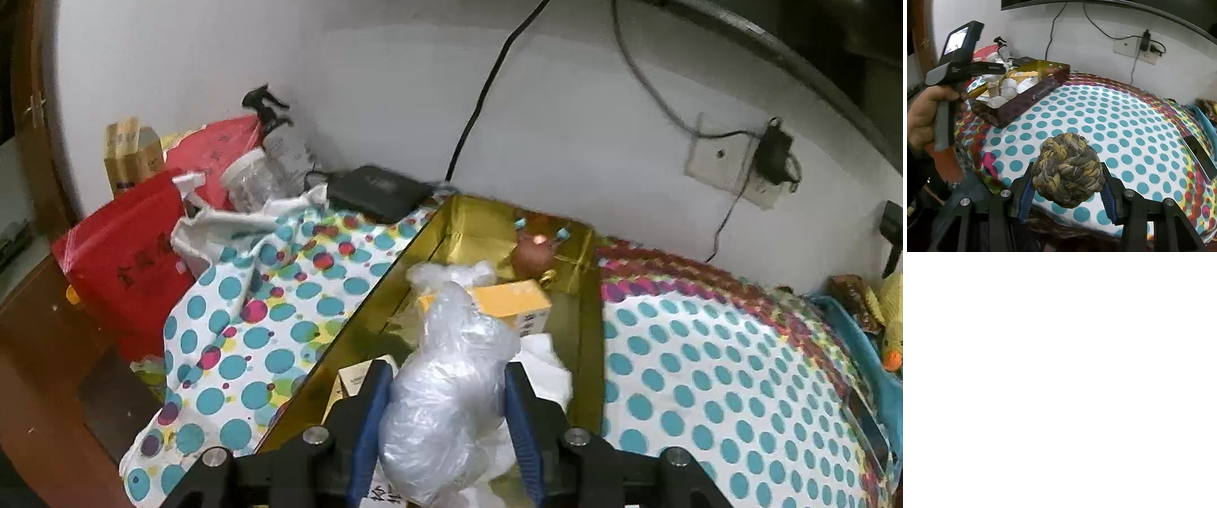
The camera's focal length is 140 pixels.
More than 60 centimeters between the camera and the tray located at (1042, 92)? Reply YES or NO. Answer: NO
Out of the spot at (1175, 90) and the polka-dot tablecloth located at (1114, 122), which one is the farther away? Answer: spot at (1175, 90)
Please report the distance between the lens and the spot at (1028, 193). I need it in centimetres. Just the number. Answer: 8.3
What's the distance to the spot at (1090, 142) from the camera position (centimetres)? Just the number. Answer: 28.1
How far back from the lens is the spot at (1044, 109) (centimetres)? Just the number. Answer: 36.4
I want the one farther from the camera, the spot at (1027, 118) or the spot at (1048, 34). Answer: spot at (1048, 34)
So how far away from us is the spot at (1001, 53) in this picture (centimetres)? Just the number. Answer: 63.4
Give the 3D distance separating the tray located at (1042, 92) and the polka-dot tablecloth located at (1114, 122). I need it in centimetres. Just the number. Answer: 20.9
